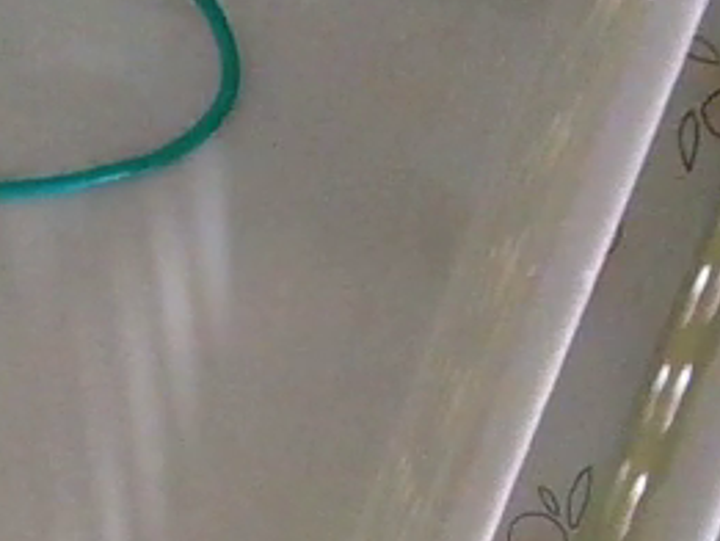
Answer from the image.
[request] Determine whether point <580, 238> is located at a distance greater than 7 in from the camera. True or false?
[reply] false
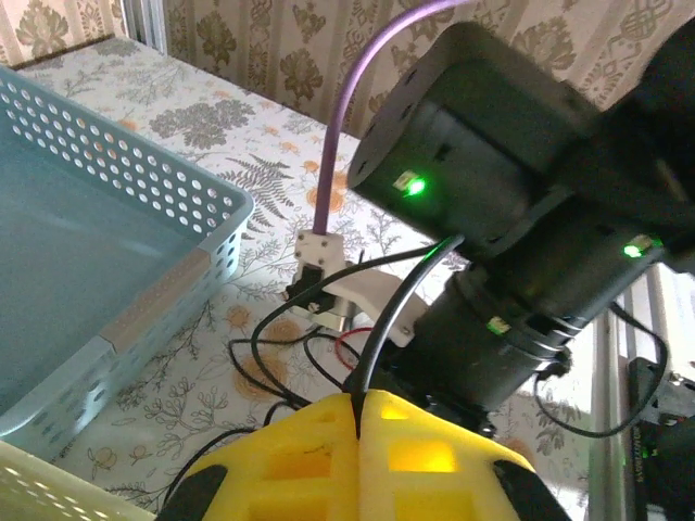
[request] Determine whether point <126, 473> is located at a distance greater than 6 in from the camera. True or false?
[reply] true
